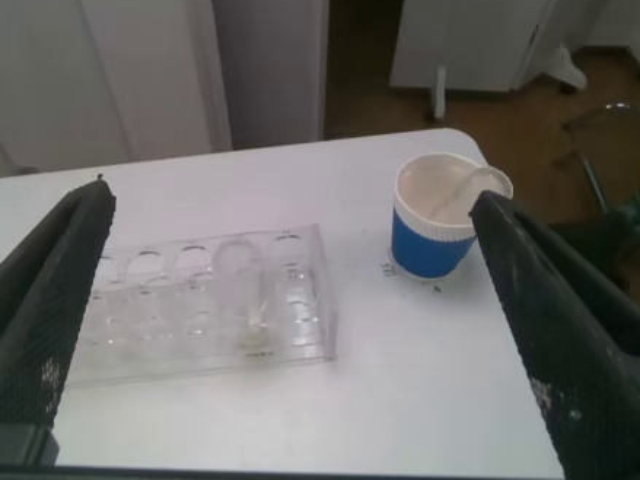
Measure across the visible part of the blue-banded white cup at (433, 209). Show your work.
True size: about 10.3 cm
Endpoints: (393, 262), (471, 160)
Size in pixels = sqrt((471 - 393)^2 + (262 - 160)^2) = 128 px
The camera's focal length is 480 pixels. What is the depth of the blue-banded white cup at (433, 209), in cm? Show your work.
Distance = focal length * true size / size in pixels = 480 * 10.3 / 128 = 38.6 cm
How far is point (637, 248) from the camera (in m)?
1.187
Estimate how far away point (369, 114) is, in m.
1.611
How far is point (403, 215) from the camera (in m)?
0.355
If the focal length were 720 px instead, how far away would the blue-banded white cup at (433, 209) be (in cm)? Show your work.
Distance = focal length * true size / size in pixels = 720 * 10.3 / 128 = 57.9 cm
